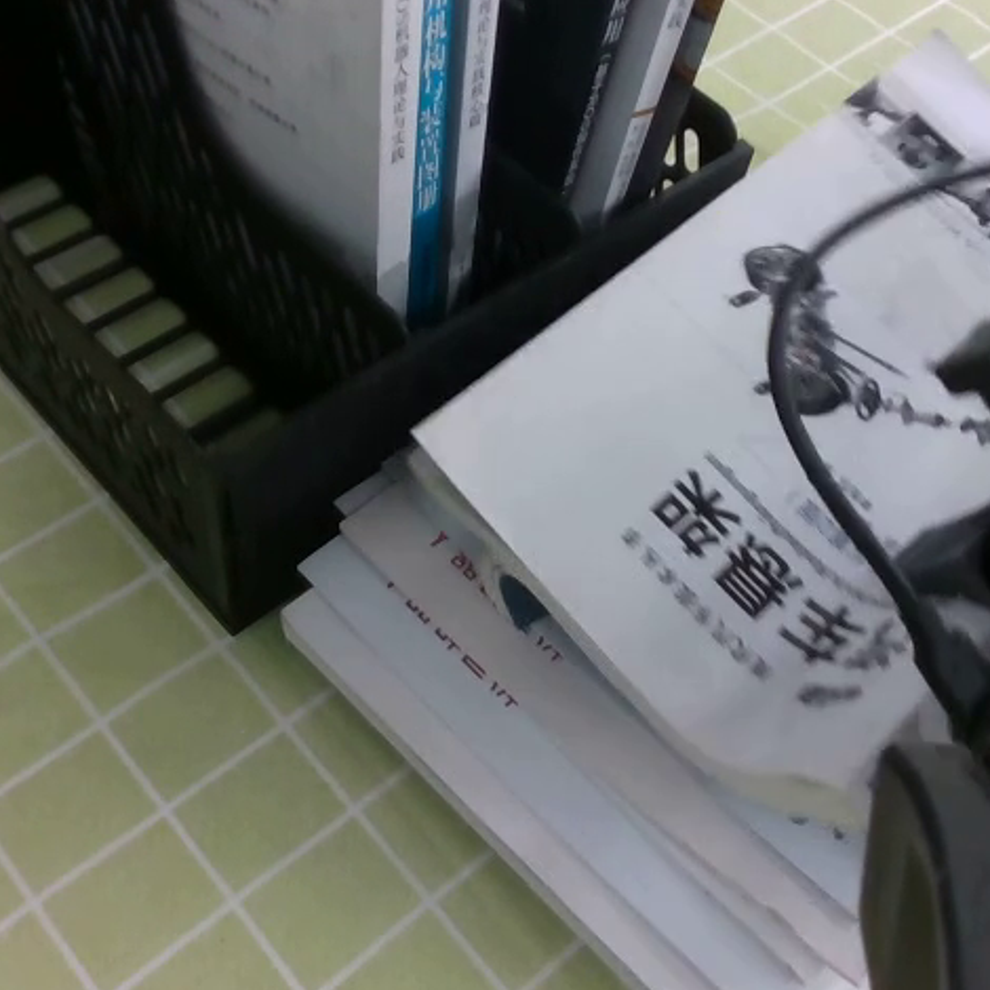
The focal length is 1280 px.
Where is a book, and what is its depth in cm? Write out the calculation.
Location: (656, 22)
Endpoints: (603, 97), (654, 113)
Span in the image = sqrt((654 - 603)**2 + (113 - 97)**2) = 53 px
True span ~ 2.0 cm
Depth = focal length * true span / span in the image = 1280 * 2.0 / 53 = 48.3 cm
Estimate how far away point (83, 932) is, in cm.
40.6
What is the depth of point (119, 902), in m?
0.411
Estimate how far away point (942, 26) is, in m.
0.705
